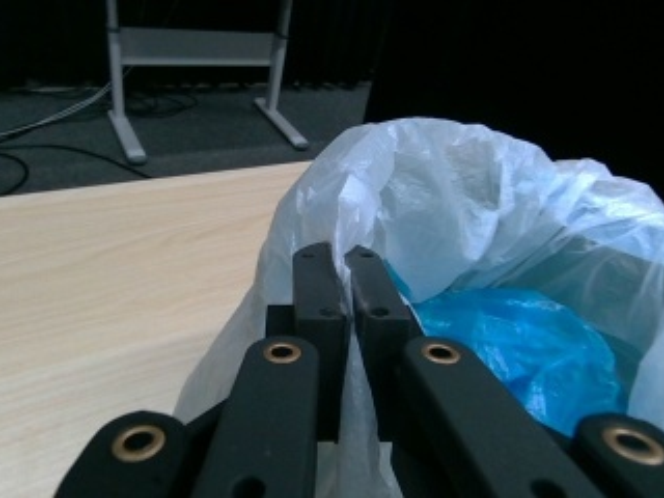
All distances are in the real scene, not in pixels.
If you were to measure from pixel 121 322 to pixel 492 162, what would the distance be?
299 millimetres

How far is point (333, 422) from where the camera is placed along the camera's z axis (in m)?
0.081

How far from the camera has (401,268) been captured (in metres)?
0.216

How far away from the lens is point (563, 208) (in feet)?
0.759

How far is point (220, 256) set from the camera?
1.462 feet

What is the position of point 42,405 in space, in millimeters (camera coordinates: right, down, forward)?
(-197, 107, 288)

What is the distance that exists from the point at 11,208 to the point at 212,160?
4.698ft

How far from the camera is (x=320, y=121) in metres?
2.297

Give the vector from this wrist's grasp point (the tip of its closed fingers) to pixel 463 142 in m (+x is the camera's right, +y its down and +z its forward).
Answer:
(0.061, -0.057, 0.101)

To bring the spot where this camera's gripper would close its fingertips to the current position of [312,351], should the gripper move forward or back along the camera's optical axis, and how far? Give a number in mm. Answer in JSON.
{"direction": "back", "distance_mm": 44}

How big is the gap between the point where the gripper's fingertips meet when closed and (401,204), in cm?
10.2

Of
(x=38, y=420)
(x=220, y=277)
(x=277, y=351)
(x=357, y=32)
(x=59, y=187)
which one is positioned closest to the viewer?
(x=277, y=351)

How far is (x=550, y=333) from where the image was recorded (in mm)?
217

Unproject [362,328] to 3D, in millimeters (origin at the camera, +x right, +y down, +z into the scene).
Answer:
(5, 14, 81)

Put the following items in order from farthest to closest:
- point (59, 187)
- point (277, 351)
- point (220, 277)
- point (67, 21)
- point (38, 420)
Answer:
point (67, 21)
point (59, 187)
point (220, 277)
point (38, 420)
point (277, 351)

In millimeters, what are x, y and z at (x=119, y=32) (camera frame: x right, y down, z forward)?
(-812, -829, 1645)

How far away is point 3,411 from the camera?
0.278 m

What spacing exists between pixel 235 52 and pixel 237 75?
0.454 meters

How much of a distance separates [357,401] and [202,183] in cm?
49.8

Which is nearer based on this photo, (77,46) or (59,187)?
(59,187)

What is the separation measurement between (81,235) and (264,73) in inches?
89.83

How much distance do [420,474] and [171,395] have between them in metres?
0.288

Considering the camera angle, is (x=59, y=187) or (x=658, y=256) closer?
(x=658, y=256)

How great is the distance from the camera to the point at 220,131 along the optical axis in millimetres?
2007

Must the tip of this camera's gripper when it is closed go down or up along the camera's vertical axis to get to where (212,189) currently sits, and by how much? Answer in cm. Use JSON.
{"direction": "up", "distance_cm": 7.9}

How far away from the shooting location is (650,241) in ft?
0.743

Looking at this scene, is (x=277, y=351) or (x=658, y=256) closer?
(x=277, y=351)
